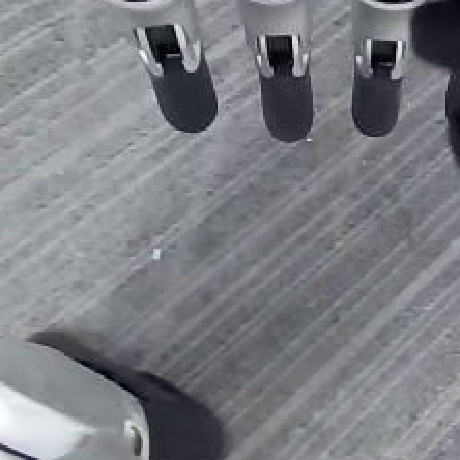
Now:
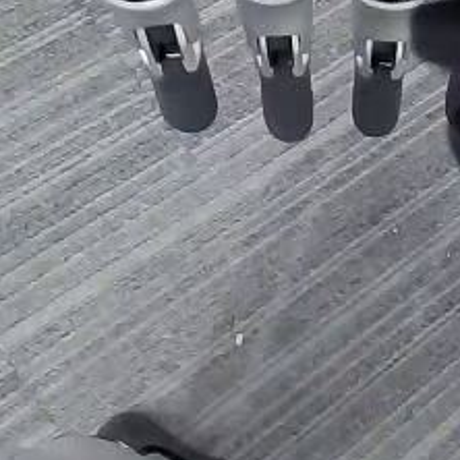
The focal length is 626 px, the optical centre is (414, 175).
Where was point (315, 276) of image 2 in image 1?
[232, 188]
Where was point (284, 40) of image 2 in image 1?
on the gripper
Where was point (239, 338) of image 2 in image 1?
[156, 253]
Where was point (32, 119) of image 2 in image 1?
out of view
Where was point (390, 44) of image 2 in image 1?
on the gripper
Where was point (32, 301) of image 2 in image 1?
out of view
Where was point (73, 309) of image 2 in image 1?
out of view
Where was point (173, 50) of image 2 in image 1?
on the gripper
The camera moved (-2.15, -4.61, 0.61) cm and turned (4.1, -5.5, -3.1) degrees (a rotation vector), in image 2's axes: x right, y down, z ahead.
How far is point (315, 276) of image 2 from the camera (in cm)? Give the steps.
In image 1: (232, 188)
Lens distortion: small
Without the rotation = (232, 188) rotated by (-4.1, 5.5, 3.1) degrees = (293, 224)
Parallax in y = 224 - 276 = -52 px
Pixels from centre = 224 - 175 = 49 px
Depth = (focal length · move down - pixels from centre · move ahead) / parallax = (626 · (-4.61) - 49 · 0.61) / (-52) = (-2885.86 - 29.89) / (-52) = -2915.75 / (-52) = 56.1 cm
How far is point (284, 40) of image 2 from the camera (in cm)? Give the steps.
In image 1: it moves with the camera, so can't triangulate
Depth by eye ≈ 18.0 cm
